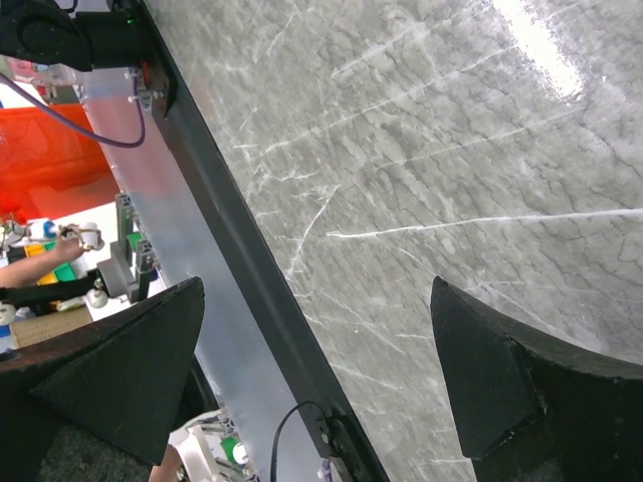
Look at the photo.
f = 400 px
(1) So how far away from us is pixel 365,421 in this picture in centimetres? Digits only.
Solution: 36.4
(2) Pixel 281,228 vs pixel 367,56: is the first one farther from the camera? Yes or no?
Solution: Yes
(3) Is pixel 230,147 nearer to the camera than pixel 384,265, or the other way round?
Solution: pixel 384,265
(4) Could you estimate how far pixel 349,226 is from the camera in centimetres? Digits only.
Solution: 29.0
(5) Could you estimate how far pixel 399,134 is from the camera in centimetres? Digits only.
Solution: 22.6
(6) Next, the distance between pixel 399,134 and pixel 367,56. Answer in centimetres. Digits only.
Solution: 4.9
